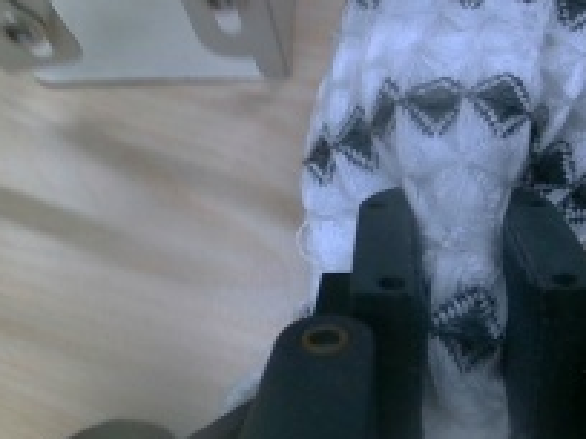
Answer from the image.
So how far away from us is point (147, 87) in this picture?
208 millimetres

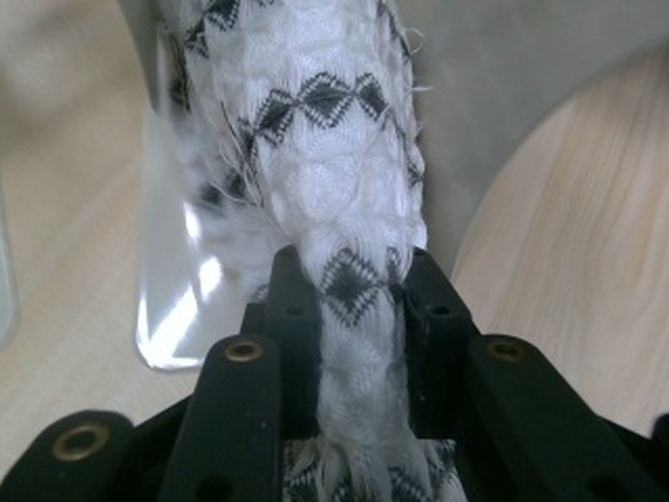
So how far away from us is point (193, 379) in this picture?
120 millimetres

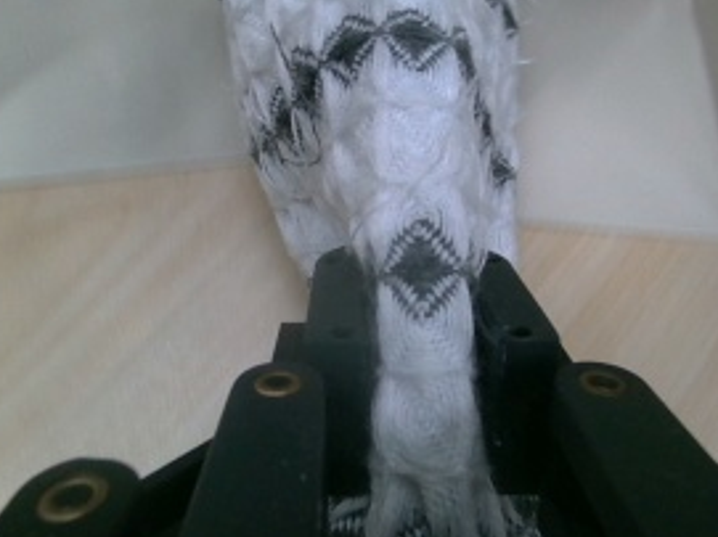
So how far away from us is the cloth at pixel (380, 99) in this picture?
87 millimetres

